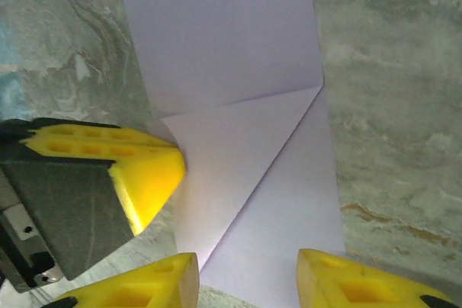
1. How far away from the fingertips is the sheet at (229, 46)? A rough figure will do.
Roughly 3 in
